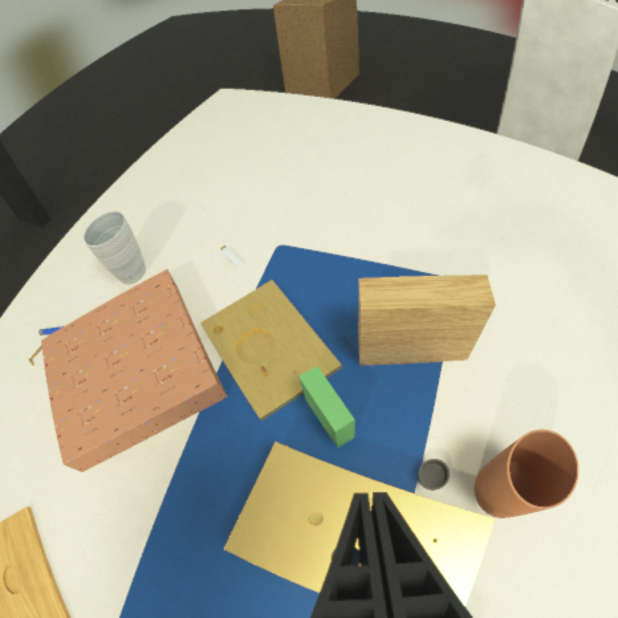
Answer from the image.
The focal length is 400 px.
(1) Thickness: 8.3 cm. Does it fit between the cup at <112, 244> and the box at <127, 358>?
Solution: nope
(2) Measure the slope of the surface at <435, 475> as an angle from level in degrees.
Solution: 1°
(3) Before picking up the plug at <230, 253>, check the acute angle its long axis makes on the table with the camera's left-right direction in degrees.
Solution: 51°
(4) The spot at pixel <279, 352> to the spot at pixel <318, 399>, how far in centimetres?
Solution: 10.7 cm
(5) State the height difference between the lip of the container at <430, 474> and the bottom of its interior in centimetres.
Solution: 1.0 cm
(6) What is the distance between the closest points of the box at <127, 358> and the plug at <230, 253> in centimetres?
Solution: 7.8 cm
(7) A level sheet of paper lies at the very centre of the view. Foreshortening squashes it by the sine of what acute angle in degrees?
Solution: 56°
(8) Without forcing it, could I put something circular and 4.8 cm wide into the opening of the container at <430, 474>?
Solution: nope
